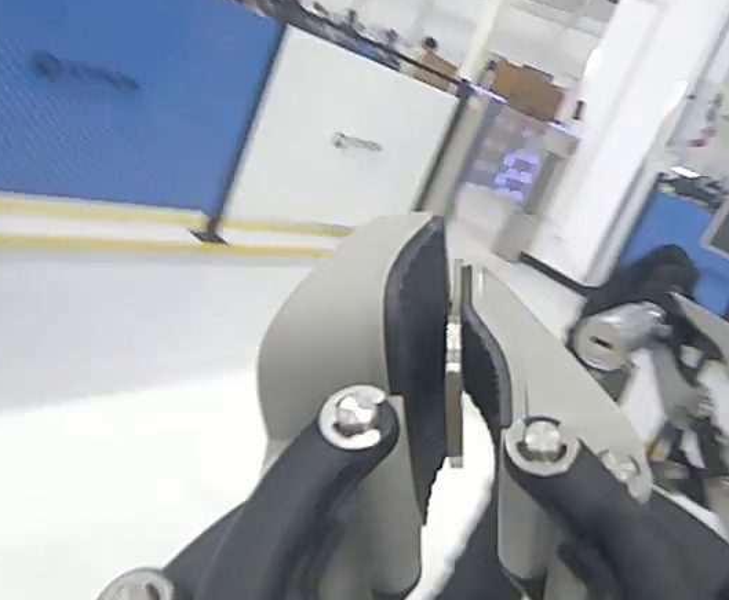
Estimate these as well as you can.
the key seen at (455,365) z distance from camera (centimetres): 13.1
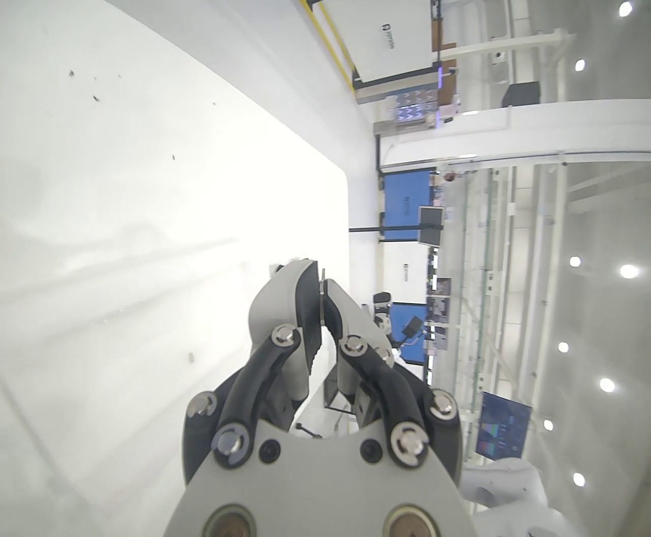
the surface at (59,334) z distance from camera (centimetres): 16.0
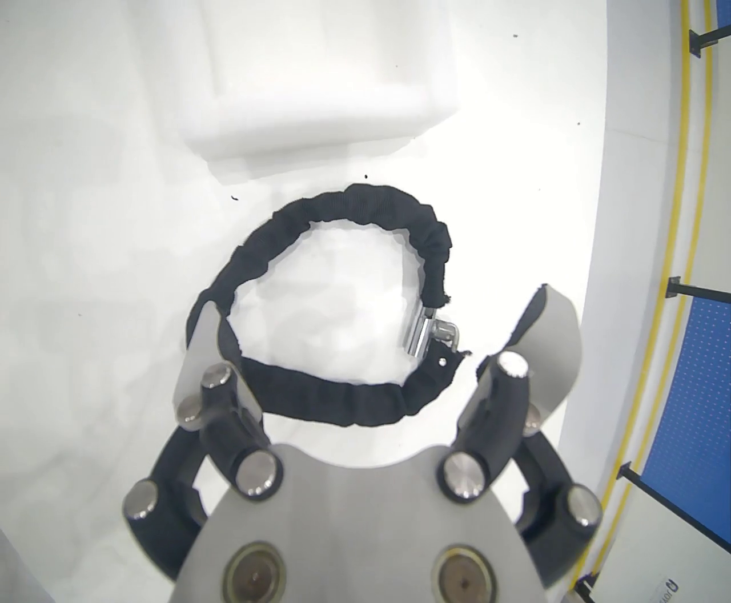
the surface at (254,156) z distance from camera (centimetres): 17.9
